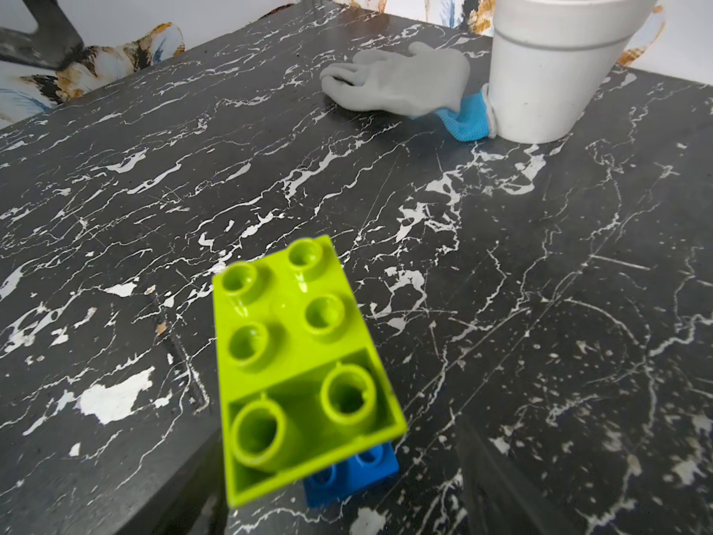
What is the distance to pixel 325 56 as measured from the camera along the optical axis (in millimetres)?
389

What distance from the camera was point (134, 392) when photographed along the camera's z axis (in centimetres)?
15.7

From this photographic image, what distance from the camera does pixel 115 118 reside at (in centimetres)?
34.7

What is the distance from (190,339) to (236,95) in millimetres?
290

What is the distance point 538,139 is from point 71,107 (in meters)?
0.543

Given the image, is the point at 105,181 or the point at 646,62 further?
the point at 646,62

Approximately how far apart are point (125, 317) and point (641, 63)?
496 mm

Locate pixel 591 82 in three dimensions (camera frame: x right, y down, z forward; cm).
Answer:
(15.4, -11.3, 20.4)

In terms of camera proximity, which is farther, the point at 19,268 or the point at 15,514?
the point at 19,268

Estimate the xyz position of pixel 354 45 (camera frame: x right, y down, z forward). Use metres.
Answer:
(-0.003, -0.273, 0.399)

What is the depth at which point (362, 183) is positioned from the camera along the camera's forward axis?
238 millimetres

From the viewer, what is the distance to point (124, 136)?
1.050 ft

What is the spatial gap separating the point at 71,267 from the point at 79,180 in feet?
0.380

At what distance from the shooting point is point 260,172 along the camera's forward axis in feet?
0.848

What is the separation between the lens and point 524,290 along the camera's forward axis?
17.3 centimetres

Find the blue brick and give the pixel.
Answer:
(353, 472)

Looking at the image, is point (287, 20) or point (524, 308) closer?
point (524, 308)

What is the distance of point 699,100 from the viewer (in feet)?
0.844
